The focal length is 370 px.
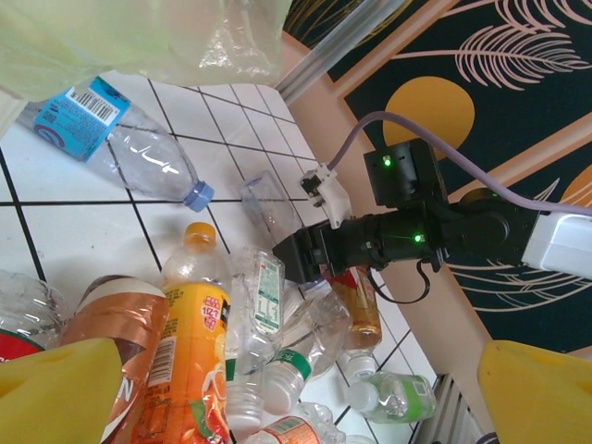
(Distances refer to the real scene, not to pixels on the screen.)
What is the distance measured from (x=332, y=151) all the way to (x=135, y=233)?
583 millimetres

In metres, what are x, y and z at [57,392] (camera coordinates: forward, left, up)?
(0.071, 0.046, -0.033)

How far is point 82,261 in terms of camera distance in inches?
11.53

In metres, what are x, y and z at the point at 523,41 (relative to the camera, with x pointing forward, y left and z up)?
(0.648, -0.409, 0.327)

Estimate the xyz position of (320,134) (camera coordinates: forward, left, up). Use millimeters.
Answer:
(858, -62, 210)

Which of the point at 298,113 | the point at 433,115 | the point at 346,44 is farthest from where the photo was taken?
the point at 298,113

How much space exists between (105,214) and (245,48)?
27.2cm

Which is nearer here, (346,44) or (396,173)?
(396,173)

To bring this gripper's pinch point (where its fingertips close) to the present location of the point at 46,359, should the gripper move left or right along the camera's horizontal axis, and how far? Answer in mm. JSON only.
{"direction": "left", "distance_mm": 55}

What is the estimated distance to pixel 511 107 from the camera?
66.5 cm

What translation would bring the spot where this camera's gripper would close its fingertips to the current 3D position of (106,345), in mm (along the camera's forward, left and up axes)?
(-5, 47, 5)

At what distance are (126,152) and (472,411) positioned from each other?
0.792 metres

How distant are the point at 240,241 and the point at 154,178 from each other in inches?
5.75

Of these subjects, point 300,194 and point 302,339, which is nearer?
point 302,339

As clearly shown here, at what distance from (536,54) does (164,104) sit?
25.06 inches

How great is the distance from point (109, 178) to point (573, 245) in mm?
427

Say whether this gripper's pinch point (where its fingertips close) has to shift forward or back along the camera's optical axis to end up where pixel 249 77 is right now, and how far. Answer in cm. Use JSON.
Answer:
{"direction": "forward", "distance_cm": 2.8}

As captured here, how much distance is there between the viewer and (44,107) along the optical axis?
0.286 meters

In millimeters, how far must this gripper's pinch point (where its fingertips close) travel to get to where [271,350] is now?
249

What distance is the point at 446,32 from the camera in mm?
710

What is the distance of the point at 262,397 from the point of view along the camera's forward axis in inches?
11.91

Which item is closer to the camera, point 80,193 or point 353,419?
point 80,193

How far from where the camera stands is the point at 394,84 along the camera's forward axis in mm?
770

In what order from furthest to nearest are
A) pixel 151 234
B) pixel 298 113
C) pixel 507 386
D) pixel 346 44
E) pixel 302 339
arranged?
pixel 298 113 > pixel 346 44 > pixel 302 339 > pixel 151 234 > pixel 507 386

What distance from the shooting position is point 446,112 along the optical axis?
723 mm

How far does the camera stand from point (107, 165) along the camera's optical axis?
0.331 m

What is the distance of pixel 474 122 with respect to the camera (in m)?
0.699
